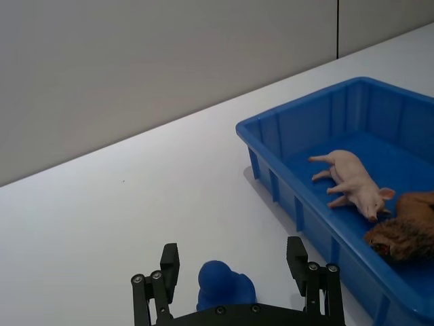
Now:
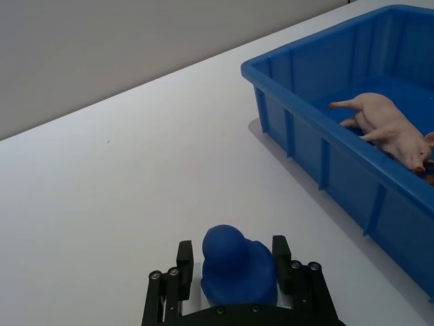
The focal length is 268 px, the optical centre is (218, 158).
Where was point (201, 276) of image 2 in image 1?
[196, 302]
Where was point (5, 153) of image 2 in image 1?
[34, 187]
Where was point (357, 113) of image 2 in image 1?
[330, 167]
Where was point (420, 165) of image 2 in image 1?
[374, 215]
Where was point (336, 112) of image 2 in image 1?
[314, 165]
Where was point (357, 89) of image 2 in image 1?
[335, 143]
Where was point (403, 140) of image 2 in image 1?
[362, 193]
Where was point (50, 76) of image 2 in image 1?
[76, 120]
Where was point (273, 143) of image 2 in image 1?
[263, 188]
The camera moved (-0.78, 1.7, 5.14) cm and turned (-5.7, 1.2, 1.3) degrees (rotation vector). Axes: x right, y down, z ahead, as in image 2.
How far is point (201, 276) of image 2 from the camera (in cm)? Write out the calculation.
Same point in image 1: (196, 302)
Lens distortion: small
With the camera's turn undone = (196, 302) rotated by (5.7, -1.2, -1.3) degrees = (194, 270)
Disparity in x = 194 - 201 = -7 px, too small to triangulate
Depth by eye ≈ 17.5 cm
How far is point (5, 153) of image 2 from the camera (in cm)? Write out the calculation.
Same point in image 1: (34, 187)
Lens distortion: small
With the camera's turn undone = (34, 187) rotated by (5.7, -1.2, -1.3) degrees = (27, 165)
Disparity in x = 27 - 5 = 22 px
Pixels from centre = 27 - 218 = -191 px
Depth = (focal length × move right - pixels from centre × move ahead) / disparity = (268 × (-0.78) - (-191) × 5.14) / 22 = (-209.04 - (-981.74)) / 22 = 772.7 / 22 = 35.1 cm
